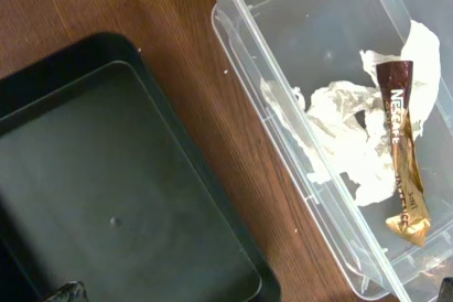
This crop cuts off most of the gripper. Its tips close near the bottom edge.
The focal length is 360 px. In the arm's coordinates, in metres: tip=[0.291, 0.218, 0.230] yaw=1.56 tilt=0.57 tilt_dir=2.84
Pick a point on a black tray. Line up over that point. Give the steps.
Black tray: pixel (68, 187)
Spot straight below the gripper: (218, 231)
Offset right in the picture ≈ -0.130 m
Offset up in the picture ≈ 0.038 m
Picture right, in the arm's axes = (cos(yaw), sin(yaw)) = (cos(1.56), sin(1.56)) = (0.011, 1.000)
Picture up, in the arm's axes = (-sin(yaw), cos(yaw)) = (-1.000, 0.011)
Move = offset right × picture right + offset up × picture up = -0.130 × (0.011, 1.000) + 0.038 × (-1.000, 0.011) = (-0.039, -0.130) m
Target = tip + move = (0.291, 0.218) + (-0.039, -0.130) = (0.252, 0.088) m
Distance to move = √((-0.039)² + (-0.130)²) = 0.136 m
Lined up before moving (within 0.02 m)? 0.136 ≥ 0.02, so no
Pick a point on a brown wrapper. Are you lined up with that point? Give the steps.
Brown wrapper: pixel (411, 223)
Spot straight below the gripper: (218, 231)
Offset right in the picture ≈ 0.179 m
Offset up in the picture ≈ 0.009 m
Picture right, in the arm's axes = (cos(yaw), sin(yaw)) = (cos(1.56), sin(1.56)) = (0.011, 1.000)
Picture up, in the arm's axes = (-sin(yaw), cos(yaw)) = (-1.000, 0.011)
Move = offset right × picture right + offset up × picture up = 0.179 × (0.011, 1.000) + 0.009 × (-1.000, 0.011) = (-0.007, 0.179) m
Target = tip + move = (0.291, 0.218) + (-0.007, 0.179) = (0.284, 0.397) m
Distance to move = √((-0.007)² + 0.179²) = 0.179 m
Lined up (within 0.02 m)? 0.179 ≥ 0.02, so no
